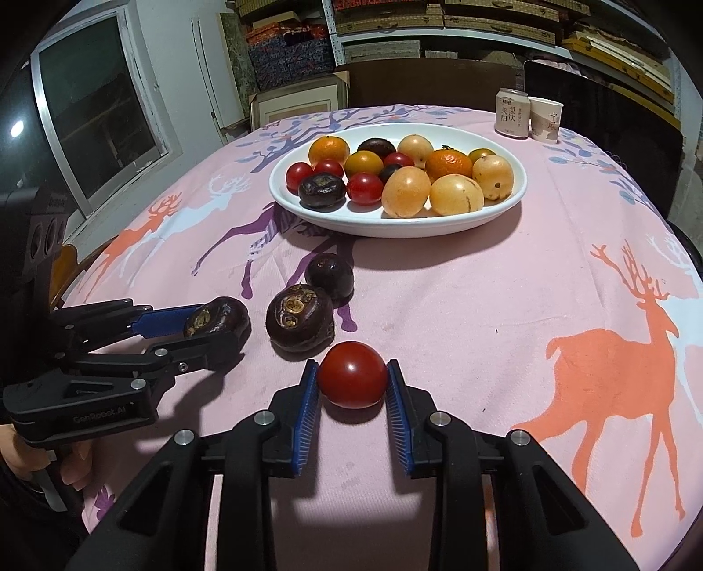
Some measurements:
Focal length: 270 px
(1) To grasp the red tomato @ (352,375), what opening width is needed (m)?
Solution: 0.029 m.
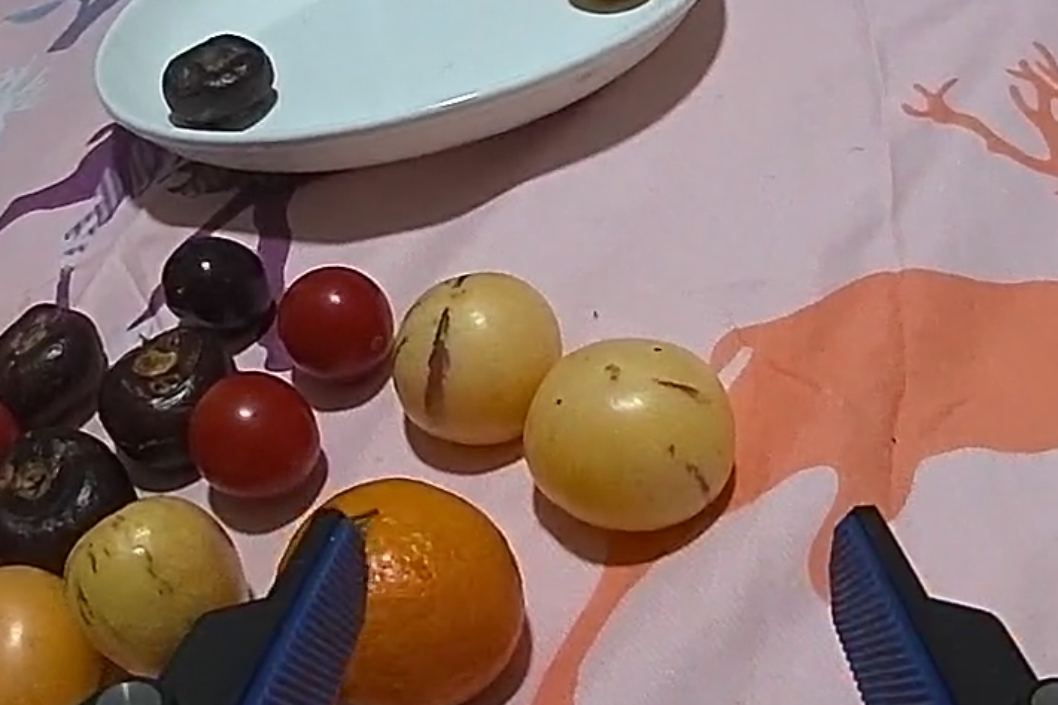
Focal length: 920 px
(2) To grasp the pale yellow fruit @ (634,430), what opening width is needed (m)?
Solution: 0.042 m.
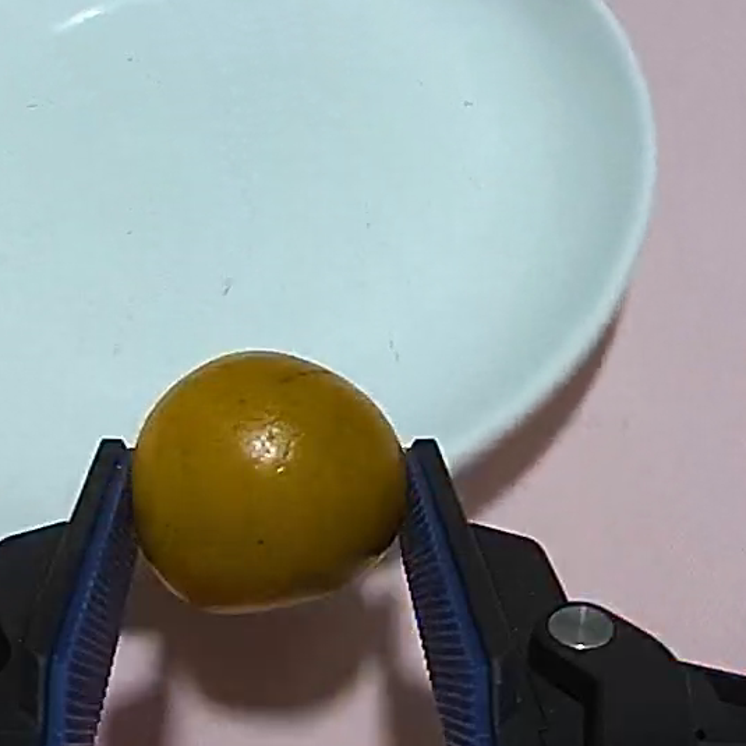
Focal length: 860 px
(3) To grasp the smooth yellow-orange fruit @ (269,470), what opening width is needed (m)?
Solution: 0.036 m.
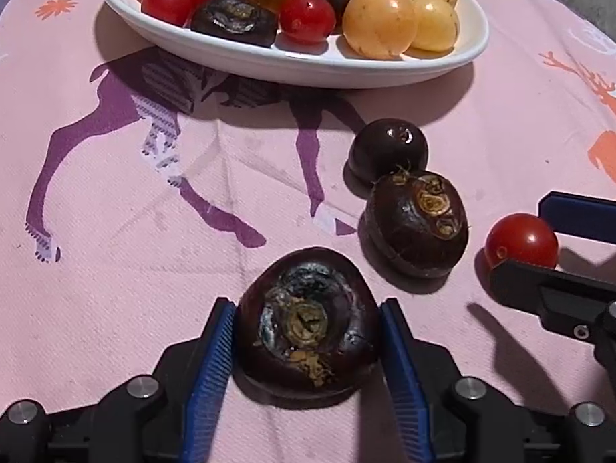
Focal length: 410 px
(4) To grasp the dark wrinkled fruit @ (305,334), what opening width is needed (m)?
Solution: 0.040 m.
